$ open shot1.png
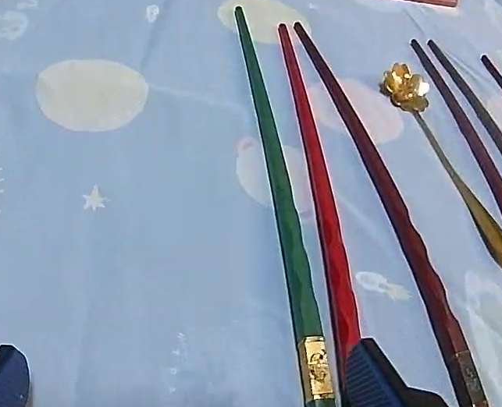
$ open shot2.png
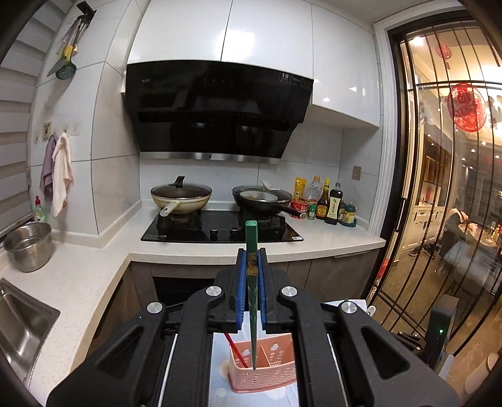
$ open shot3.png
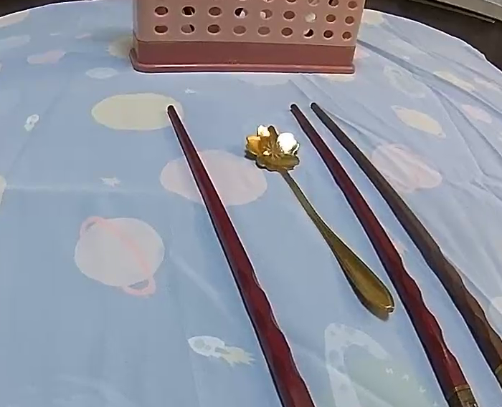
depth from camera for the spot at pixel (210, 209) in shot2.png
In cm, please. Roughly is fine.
Roughly 122 centimeters from the viewpoint.
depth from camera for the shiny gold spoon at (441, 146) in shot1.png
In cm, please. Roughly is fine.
Maybe 22 centimeters.
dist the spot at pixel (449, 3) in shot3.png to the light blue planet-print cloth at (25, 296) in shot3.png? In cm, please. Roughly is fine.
I'd say 103 centimeters.
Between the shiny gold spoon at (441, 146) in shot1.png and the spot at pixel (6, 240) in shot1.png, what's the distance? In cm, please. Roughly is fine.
They're about 19 centimeters apart.
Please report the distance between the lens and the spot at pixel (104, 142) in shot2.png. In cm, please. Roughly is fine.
About 61 centimeters.
